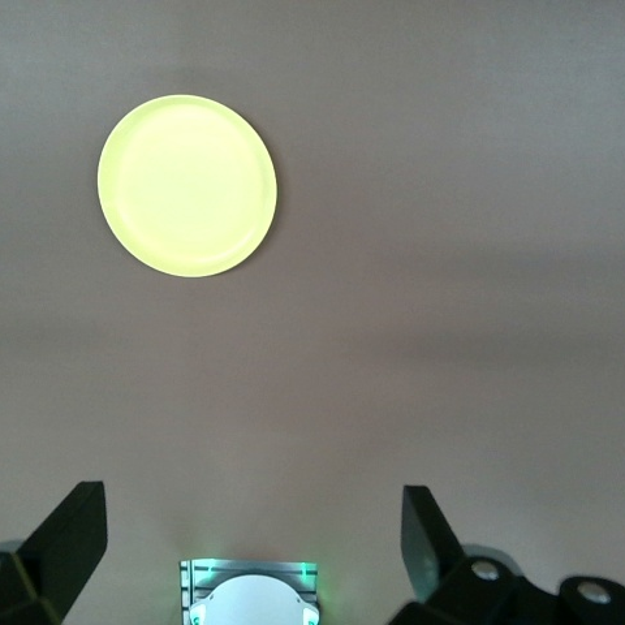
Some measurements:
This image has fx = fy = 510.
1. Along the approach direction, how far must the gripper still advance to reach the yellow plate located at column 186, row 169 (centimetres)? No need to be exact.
39 cm.
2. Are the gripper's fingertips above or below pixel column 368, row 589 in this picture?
Above.
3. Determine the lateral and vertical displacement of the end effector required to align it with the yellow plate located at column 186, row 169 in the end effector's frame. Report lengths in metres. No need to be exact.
Left by 0.10 m / up by 0.17 m.
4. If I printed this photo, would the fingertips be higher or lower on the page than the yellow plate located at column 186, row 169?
Lower.
